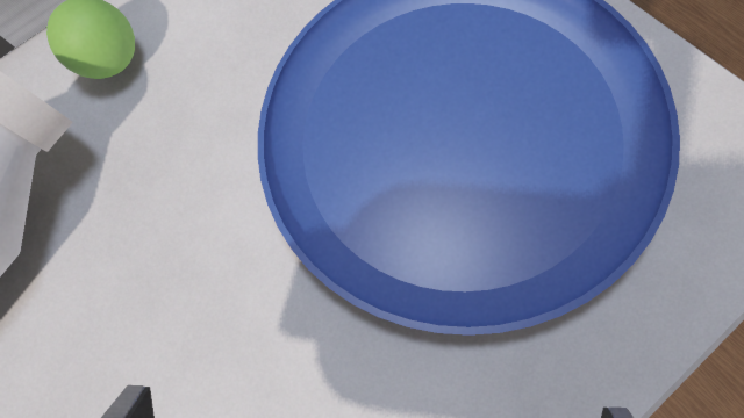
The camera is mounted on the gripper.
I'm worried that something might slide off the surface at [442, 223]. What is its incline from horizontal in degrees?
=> 0°
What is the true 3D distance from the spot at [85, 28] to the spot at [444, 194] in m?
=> 0.14 m
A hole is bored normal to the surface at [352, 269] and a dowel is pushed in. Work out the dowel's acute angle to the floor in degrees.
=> 69°
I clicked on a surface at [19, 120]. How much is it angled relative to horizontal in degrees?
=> 58°
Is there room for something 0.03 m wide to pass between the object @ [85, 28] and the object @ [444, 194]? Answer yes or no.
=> yes
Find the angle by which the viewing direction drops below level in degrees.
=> 71°
